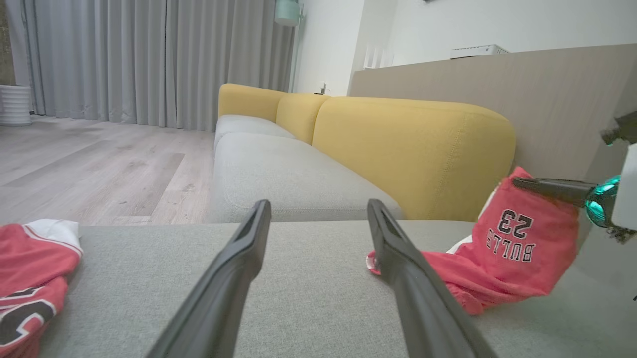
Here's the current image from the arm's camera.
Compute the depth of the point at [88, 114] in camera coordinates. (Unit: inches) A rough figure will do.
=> 111 in.
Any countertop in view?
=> No.
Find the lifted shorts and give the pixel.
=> [512, 248]
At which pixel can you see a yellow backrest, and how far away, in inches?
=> [413, 149], 33 in
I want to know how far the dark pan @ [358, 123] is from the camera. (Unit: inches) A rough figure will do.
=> Can't see any dark pan.
